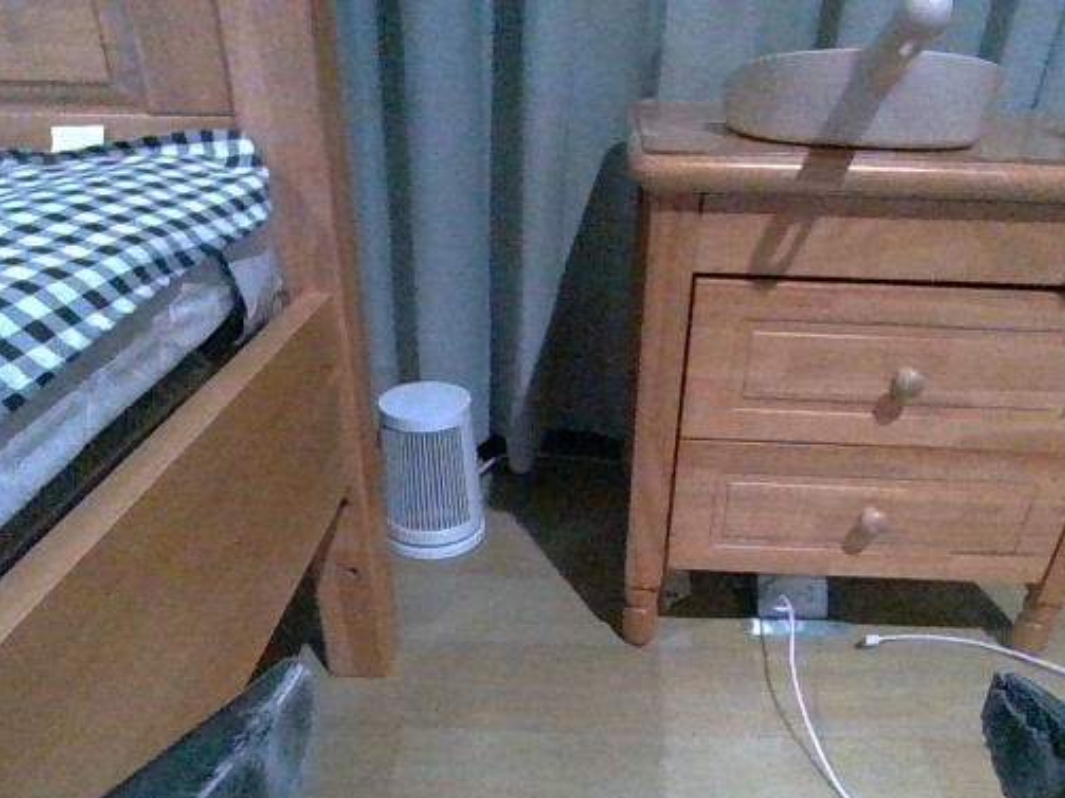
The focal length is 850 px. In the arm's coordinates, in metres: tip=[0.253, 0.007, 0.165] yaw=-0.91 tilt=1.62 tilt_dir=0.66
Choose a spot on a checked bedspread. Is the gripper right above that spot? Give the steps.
Checked bedspread: at (30, 252)
Where the gripper would land: below the image
Error right in the image ~ -0.248 m
Error up in the image ~ 0.302 m
Image right, in the arm's axes = (cos(yaw), sin(yaw)) = (cos(-0.91), sin(-0.91)) = (0.614, -0.790)
Image up, in the arm's axes = (-sin(yaw), cos(yaw)) = (0.790, 0.614)
Move = error right * image right + error up * image up = -0.248 * (0.614, -0.790) + 0.302 * (0.790, 0.614) = (0.086, 0.381) m
Goal = tip + move = (0.253, 0.007) + (0.086, 0.381) = (0.339, 0.388) m
Distance to move = sqrt(0.086**2 + 0.381**2) = 0.391 m
Lined up (within 0.02 m)? 0.391 >= 0.02, so no
